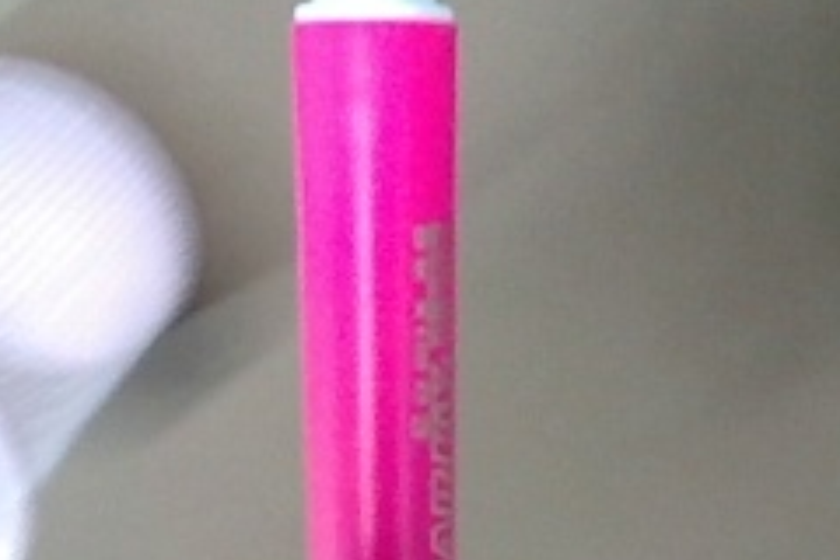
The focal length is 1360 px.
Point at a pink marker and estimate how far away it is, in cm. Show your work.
Location: (376, 36)
Edges: (306, 434), (453, 434)
Size in the image = 453 - 306 = 147 px
True size ~ 1.4 cm
Distance from the camera = focal length * true size / size in the image = 1360 * 1.4 / 147 = 13.0 cm
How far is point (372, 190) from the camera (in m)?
0.12
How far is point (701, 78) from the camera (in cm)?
26.4
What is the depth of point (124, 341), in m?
0.29
